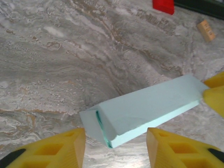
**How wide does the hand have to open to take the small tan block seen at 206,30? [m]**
Looks like 0.033 m.

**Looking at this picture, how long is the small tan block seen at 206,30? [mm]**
Roughly 60 mm at its longest.

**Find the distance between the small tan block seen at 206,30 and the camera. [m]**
Estimated at 0.396 m.

